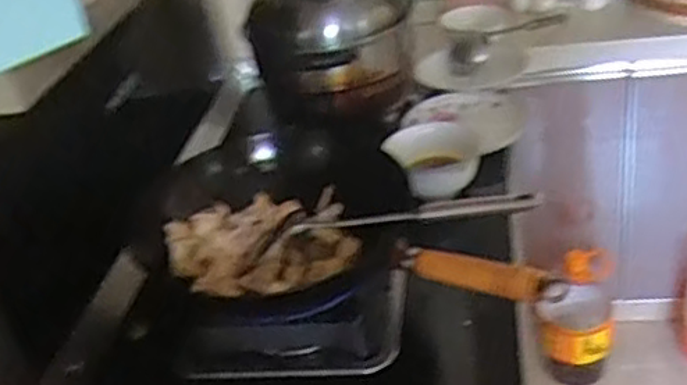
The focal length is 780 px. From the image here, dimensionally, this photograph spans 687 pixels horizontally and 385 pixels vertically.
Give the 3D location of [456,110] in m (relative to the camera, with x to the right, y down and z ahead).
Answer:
(0.187, -0.134, 1.263)

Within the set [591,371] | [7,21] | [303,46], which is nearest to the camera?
[7,21]

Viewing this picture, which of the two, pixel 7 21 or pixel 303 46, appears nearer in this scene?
pixel 7 21

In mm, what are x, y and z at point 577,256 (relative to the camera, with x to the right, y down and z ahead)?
(501, 136, 1619)

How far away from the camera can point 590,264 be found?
5.360 feet

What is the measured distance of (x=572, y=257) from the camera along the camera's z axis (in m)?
1.630

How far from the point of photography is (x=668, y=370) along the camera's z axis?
68.55 inches

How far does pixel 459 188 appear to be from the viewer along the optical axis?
106.5 centimetres

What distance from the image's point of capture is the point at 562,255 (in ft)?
5.336

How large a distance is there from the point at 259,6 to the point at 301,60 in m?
0.095

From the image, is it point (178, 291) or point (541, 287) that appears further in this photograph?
point (178, 291)

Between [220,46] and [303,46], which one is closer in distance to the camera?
[303,46]

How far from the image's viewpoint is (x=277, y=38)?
1.094 meters

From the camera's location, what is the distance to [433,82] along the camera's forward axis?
4.634ft

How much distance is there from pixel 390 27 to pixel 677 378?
1.107 metres

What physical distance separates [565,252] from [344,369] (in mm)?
907

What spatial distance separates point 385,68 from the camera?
1.099 m

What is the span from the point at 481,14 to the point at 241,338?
2.922ft

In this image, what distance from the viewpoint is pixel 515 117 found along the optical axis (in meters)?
1.219

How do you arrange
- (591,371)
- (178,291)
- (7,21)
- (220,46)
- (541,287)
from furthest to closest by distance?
(591,371) → (220,46) → (178,291) → (541,287) → (7,21)

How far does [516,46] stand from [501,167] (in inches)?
15.12

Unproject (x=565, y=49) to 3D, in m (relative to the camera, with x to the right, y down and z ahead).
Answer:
(0.433, -0.277, 1.490)

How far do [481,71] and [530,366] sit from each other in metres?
0.679
